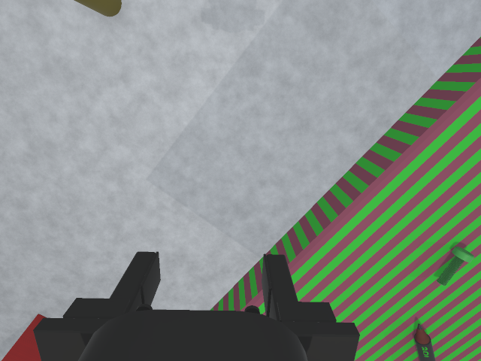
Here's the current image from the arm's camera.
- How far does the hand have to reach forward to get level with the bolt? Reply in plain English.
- 1.3 cm ahead.
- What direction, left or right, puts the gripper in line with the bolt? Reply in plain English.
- The bolt? right.
